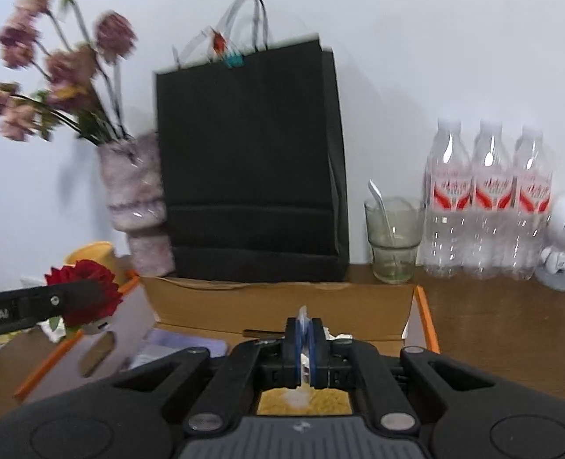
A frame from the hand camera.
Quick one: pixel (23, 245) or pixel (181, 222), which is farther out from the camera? pixel (23, 245)
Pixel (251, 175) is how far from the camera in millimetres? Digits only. 409
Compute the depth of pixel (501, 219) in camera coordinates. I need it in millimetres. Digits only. 379
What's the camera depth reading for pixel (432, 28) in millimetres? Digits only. 362
